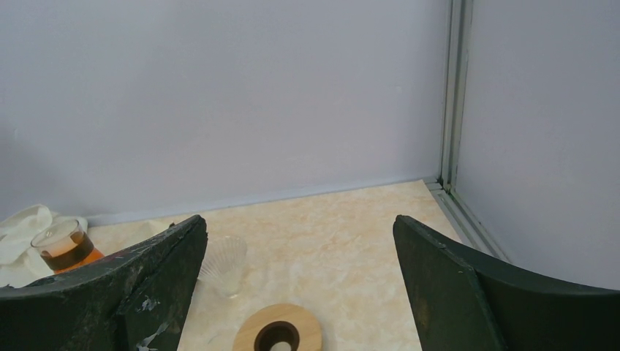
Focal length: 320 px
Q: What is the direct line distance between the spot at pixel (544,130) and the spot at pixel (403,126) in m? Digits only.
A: 0.301
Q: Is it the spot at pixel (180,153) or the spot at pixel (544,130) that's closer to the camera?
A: spot at pixel (544,130)
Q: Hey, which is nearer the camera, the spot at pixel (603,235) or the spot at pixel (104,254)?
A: spot at pixel (603,235)
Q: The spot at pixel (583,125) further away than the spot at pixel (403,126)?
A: No
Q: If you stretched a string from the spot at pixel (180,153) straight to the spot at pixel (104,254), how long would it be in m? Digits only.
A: 0.269
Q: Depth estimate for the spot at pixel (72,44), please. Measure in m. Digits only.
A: 0.599
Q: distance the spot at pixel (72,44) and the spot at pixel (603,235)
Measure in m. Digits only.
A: 0.887
